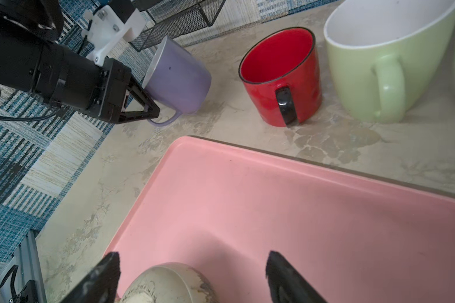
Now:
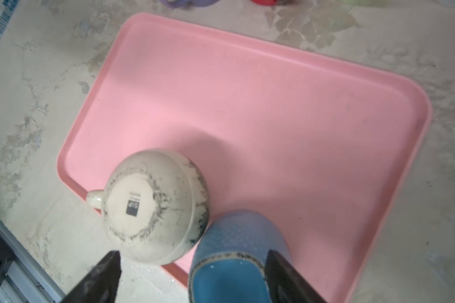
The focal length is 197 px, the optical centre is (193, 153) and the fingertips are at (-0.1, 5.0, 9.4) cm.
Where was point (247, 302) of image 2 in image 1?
out of view
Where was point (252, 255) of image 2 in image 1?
out of view
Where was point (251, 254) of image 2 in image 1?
out of view
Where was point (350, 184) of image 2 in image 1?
out of view
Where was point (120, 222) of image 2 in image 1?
out of view
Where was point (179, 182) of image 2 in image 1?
out of view
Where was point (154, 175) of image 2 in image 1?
[158, 298]
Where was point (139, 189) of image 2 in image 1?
out of view
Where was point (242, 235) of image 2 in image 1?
out of view
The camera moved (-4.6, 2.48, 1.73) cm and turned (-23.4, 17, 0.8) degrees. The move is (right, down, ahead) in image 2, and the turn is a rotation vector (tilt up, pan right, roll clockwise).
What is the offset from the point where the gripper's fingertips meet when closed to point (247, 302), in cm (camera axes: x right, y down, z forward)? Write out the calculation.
In image 1: out of view, so can't triangulate
Depth by eye ≈ 10.4 cm
Right of the camera ≈ 2.9 cm
Down from the camera ≈ 7.4 cm
From the fingertips = (right, down, depth) - fingertips = (2.9, 7.4, 10.4) - (-0.1, 5.0, 9.4) = (3.0, 2.4, 1.0) cm
Would the fingertips close on that exact spot? no
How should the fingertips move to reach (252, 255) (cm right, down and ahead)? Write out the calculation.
In image 1: out of view, so can't triangulate
Depth by eye ≈ 10.9 cm
Right of the camera ≈ 3.3 cm
Down from the camera ≈ 5.3 cm
From the fingertips = (right, down, depth) - fingertips = (3.3, 5.3, 10.9) - (-0.1, 5.0, 9.4) = (3.4, 0.3, 1.5) cm
Would the fingertips close on that exact spot? maybe
